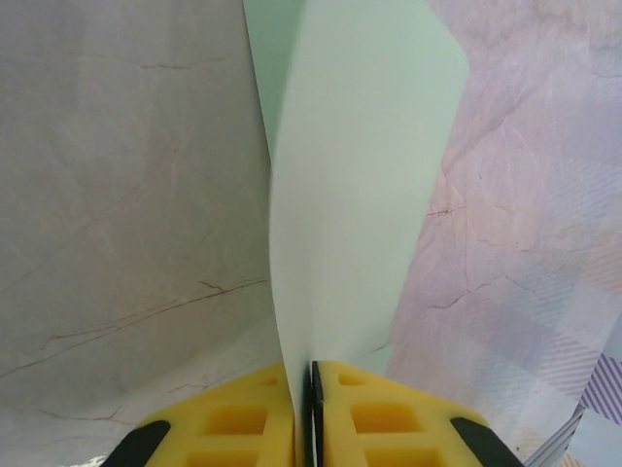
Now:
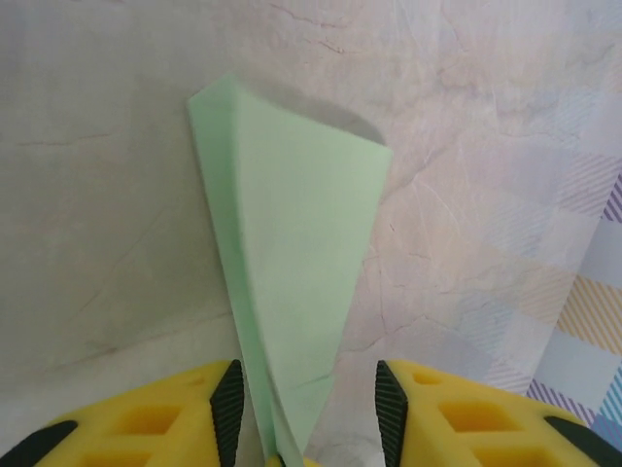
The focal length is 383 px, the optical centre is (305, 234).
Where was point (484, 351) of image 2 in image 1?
[557, 318]
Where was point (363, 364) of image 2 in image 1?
[445, 322]
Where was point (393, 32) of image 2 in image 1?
out of view
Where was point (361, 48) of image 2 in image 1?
out of view
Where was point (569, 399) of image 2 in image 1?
out of view
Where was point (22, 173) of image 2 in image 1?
[150, 95]
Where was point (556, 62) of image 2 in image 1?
out of view
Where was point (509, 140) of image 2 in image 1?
[599, 81]
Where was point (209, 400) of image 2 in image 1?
on the gripper
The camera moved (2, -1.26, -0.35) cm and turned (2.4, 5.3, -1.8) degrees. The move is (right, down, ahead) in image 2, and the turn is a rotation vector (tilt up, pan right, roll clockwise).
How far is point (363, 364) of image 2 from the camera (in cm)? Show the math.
Same point in image 1: (445, 322)
Lens distortion: small
With the camera's turn undone = (445, 322) rotated by (-2.4, -5.3, 1.8) degrees = (404, 340)
Shift in x = 404 - 363 = 41 px
Pixels from centre = 404 - 305 = 99 px
Depth = (focal length × move right - pixels from centre × move ahead) / shift = (383 × 2 - 99 × (-0.35)) / 41 = (766 - (-34.65)) / 41 = 800.65 / 41 = 19.5 cm
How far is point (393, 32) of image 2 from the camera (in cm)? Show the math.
Same point in image 1: out of view, so can't triangulate
Depth ≈ 13.0 cm
